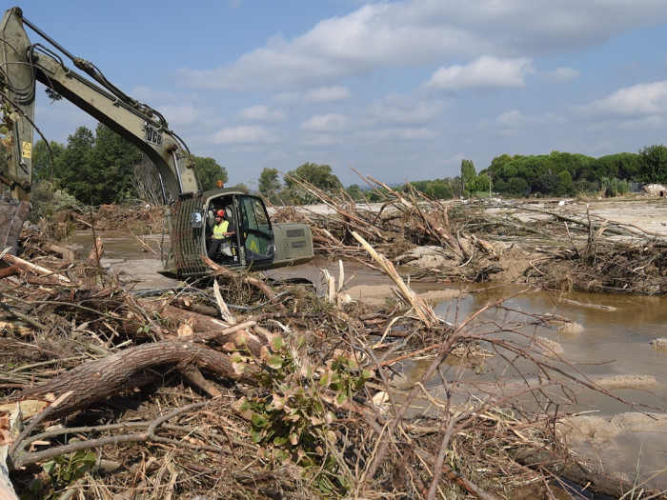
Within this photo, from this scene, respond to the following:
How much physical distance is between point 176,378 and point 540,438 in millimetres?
2699

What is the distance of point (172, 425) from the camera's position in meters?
4.13

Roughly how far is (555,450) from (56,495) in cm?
313

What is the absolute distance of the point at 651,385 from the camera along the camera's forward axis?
6.80 metres

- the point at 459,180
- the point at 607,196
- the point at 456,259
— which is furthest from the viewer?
the point at 607,196

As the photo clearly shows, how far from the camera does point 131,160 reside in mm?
36424

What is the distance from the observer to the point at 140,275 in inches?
537

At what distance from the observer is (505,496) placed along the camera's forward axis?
13.8 feet

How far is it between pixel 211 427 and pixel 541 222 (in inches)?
632

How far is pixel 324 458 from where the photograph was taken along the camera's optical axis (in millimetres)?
3775

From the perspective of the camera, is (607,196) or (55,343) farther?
(607,196)

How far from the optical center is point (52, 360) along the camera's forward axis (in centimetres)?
432

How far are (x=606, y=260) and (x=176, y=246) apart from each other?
8.56 metres

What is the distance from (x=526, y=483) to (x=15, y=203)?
6.98 m

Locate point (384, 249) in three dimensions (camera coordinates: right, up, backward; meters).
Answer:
(1.34, 0.02, -16.91)

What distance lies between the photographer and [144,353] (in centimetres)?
428

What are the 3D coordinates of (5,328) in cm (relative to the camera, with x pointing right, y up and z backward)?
(-238, -57, -485)

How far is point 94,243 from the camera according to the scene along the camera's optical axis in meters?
5.90

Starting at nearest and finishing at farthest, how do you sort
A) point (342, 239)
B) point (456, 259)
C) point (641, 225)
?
1. point (456, 259)
2. point (342, 239)
3. point (641, 225)

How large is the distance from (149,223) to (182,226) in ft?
61.2

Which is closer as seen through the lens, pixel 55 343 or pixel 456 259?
pixel 55 343

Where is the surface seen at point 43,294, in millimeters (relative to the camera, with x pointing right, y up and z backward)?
(-2317, -359, -5328)

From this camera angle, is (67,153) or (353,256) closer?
(353,256)
